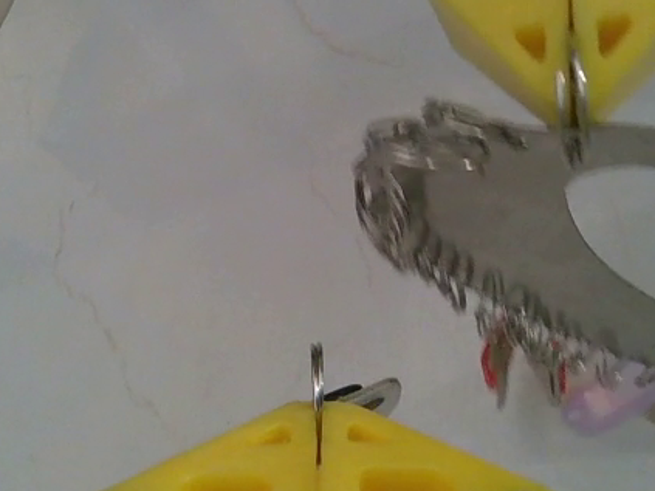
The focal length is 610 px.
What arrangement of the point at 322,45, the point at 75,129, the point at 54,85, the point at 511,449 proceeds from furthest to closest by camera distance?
1. the point at 54,85
2. the point at 75,129
3. the point at 322,45
4. the point at 511,449

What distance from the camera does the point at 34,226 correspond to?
480 millimetres

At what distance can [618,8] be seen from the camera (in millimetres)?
95

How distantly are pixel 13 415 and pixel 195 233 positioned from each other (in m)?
0.169

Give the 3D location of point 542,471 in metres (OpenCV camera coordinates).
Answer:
(0.092, 0.097, 0.268)

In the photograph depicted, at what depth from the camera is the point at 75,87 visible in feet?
1.799

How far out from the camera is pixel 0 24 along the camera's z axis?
2.325ft

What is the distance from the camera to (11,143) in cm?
54.8

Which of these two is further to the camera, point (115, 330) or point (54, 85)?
point (54, 85)

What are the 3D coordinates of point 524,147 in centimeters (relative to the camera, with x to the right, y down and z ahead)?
(3.6, -1.8, 11.2)

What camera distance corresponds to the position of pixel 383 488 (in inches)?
2.89

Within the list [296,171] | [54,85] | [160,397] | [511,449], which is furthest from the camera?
[54,85]

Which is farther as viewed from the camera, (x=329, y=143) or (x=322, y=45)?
(x=322, y=45)

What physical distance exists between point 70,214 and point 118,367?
5.89 inches

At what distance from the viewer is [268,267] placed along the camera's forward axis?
37.4 centimetres

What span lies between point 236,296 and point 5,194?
275mm

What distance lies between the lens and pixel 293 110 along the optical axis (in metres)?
0.425

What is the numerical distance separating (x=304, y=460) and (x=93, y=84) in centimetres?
53.8

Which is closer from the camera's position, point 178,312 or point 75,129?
point 178,312

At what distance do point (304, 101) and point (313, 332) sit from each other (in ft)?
0.562

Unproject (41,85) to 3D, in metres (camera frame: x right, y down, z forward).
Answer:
(-0.279, -0.155, 0.574)

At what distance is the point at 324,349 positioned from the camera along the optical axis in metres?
0.335

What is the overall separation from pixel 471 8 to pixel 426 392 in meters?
0.231
